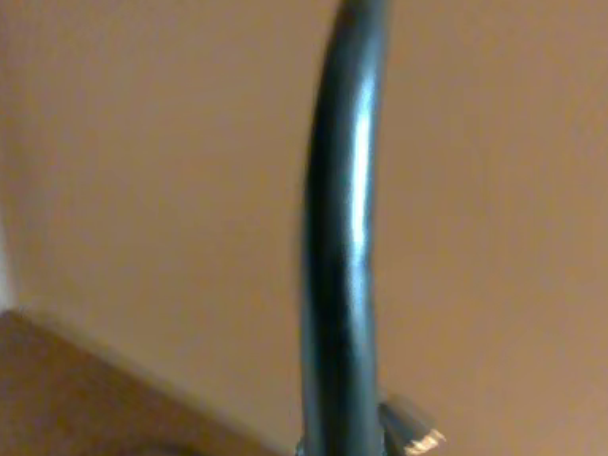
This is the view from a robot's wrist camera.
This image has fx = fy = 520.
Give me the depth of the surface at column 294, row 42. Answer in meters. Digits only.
0.349
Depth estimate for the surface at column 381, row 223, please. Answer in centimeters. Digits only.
37.5
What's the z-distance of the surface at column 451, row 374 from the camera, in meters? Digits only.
0.404
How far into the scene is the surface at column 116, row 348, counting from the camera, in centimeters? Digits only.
61.5
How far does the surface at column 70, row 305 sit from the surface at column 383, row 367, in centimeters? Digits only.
38.3
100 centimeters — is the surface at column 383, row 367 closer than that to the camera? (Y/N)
Y.
